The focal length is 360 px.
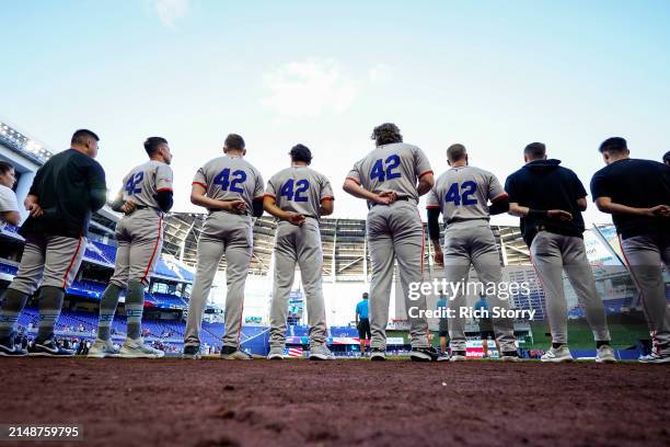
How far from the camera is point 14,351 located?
8.39 ft

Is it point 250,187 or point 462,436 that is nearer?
point 462,436

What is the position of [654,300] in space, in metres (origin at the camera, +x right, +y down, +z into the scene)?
(2.40, 0.58, 2.71)

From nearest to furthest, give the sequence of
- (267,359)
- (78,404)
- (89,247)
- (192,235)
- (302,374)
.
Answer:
(78,404), (302,374), (267,359), (89,247), (192,235)

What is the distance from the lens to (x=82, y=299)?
70.1 feet

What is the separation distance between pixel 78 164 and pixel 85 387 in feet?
7.64

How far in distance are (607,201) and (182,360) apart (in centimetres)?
354

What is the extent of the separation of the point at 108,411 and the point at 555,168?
356 centimetres

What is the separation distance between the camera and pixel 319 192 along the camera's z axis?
10.8 ft

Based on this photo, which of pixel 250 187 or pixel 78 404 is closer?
pixel 78 404

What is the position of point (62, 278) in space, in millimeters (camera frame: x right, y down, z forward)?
(-1948, 396, 2580)

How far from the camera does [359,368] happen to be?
203 cm

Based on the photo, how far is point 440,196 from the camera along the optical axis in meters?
3.31

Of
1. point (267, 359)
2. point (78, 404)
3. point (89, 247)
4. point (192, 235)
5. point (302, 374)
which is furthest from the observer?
point (192, 235)

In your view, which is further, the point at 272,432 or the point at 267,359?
the point at 267,359

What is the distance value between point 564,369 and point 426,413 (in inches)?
66.9

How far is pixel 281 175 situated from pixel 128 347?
184 cm

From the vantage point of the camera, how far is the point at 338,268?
2923 centimetres

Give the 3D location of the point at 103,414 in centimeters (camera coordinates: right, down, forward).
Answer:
(-48, 40, 75)

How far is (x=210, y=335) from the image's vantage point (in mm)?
23422

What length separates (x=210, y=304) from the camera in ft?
95.5

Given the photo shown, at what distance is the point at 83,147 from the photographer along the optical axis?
2994 millimetres

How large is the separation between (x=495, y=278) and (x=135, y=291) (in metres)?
2.86
